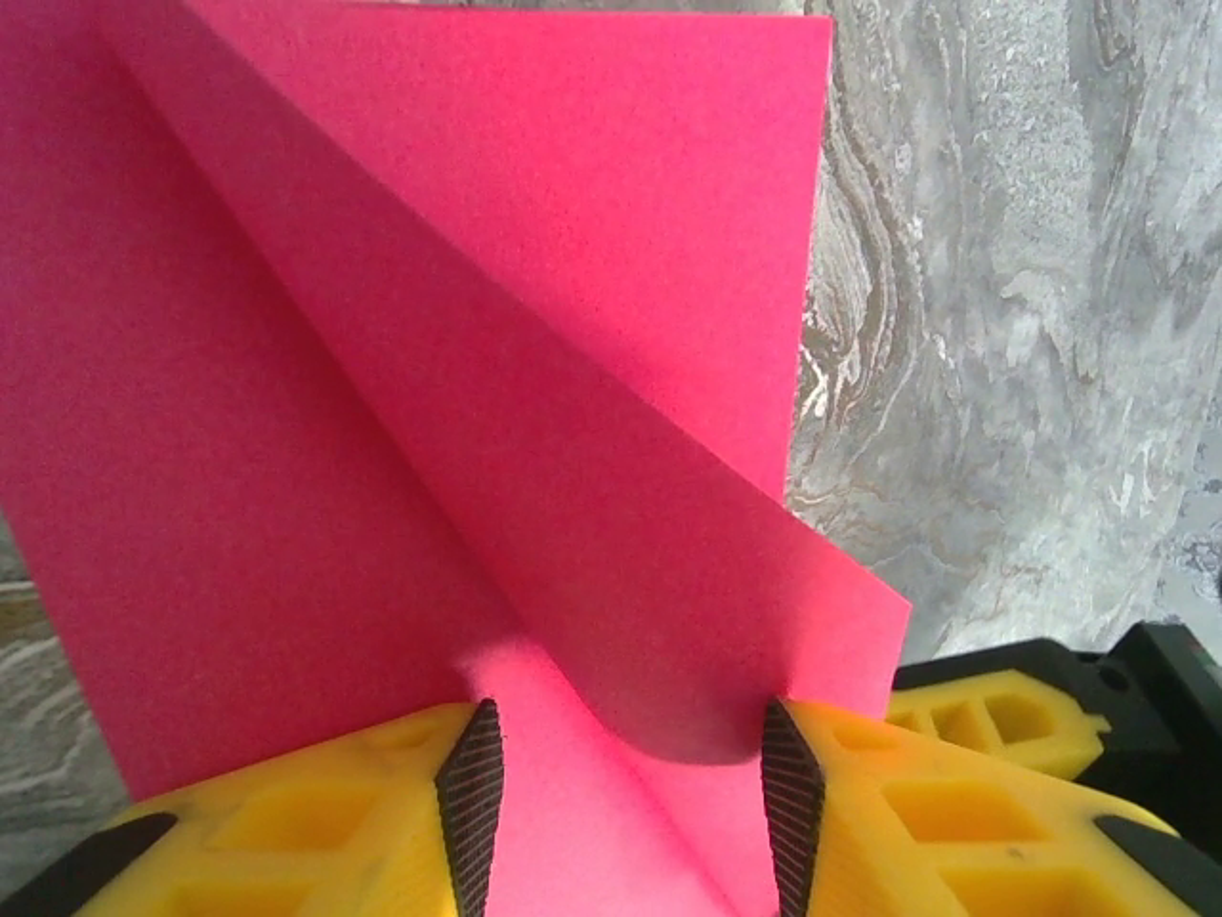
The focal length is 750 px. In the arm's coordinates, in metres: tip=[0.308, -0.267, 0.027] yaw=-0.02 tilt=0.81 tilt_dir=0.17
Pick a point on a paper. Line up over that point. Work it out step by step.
Paper: pixel (426, 459)
Going straight down, the gripper lands at: (584, 712)
Error right in the picture ~ -0.020 m
Error up in the picture ~ 0.040 m
Picture right, in the arm's axes = (cos(yaw), sin(yaw)) = (cos(-0.02), sin(-0.02)) = (1.000, -0.020)
Picture up, in the arm's axes = (-sin(yaw), cos(yaw)) = (0.020, 1.000)
Move = error right * picture right + error up * picture up = -0.020 * (1.000, -0.020) + 0.040 * (0.020, 1.000) = (-0.019, 0.040) m
Goal = tip + move = (0.308, -0.267) + (-0.019, 0.040) = (0.289, -0.227) m
Distance to move = sqrt((-0.019)**2 + 0.040**2) = 0.044 m
Lined up before moving (within 0.02 m)? 0.044 >= 0.02, so no
